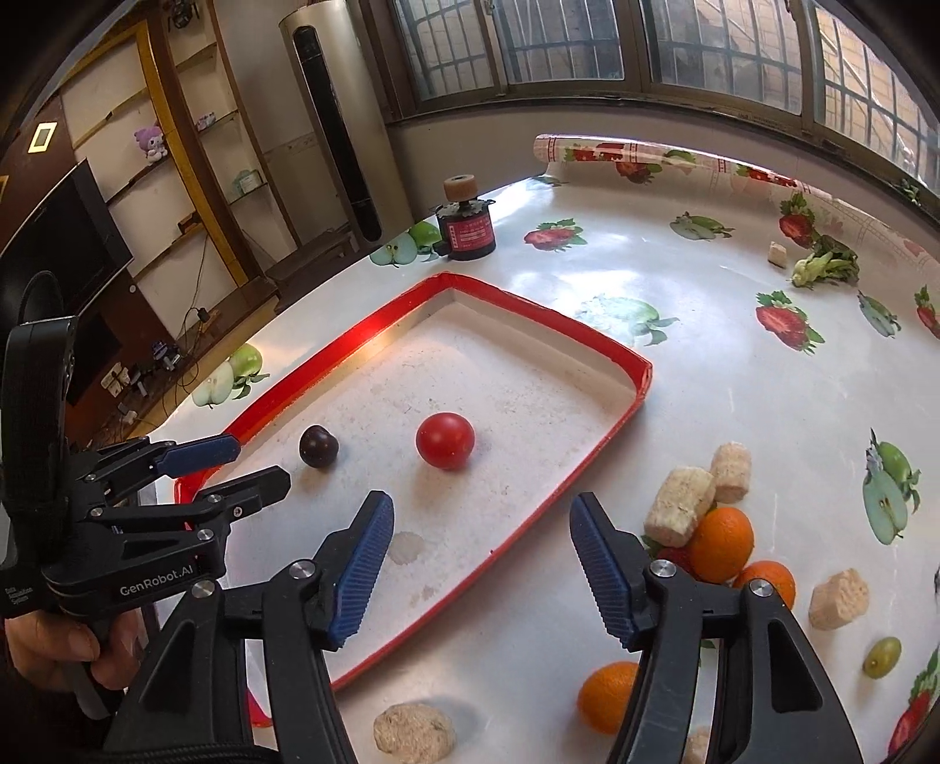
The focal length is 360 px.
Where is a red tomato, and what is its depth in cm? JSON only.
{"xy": [445, 439], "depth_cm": 19.3}
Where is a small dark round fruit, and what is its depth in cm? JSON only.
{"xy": [318, 446], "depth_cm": 21.4}
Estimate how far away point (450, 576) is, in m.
0.168
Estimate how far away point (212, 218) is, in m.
1.305
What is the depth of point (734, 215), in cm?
36.0
